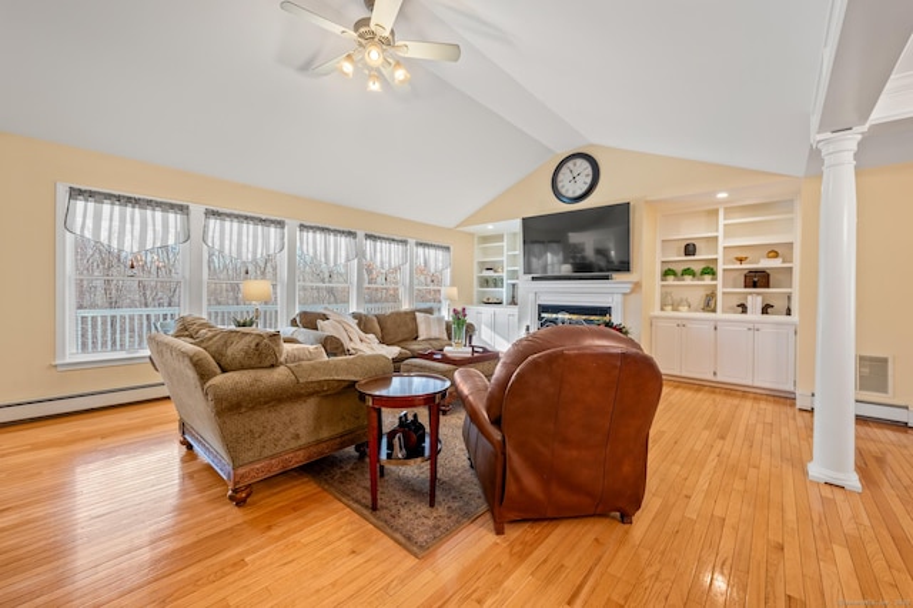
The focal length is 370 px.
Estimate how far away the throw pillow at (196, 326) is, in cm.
269.7
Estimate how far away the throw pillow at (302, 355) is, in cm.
249.8
